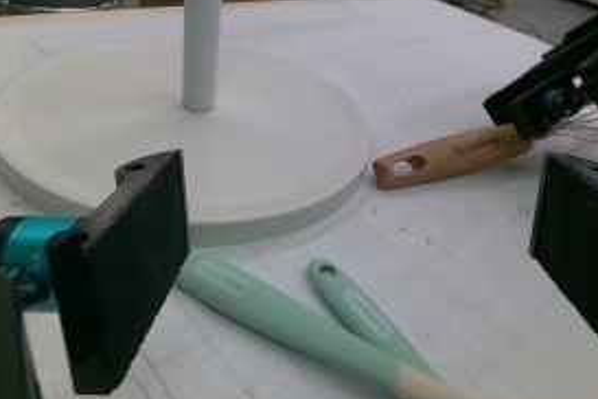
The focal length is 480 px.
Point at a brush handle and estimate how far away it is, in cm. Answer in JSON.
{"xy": [213, 279], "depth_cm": 17.8}
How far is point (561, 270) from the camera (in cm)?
9.7
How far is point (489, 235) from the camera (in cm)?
24.5
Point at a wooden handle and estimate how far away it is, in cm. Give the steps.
Pixel: (458, 154)
Edge pixels: (447, 136), (457, 177)
Apparent size = sqrt((457 - 447)^2 + (177 - 136)^2) = 42 px
Actual size ≈ 2.5 cm
Distance = focal length * actual size / apparent size = 480 * 2.5 / 42 = 28.6 cm
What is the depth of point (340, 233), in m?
0.226
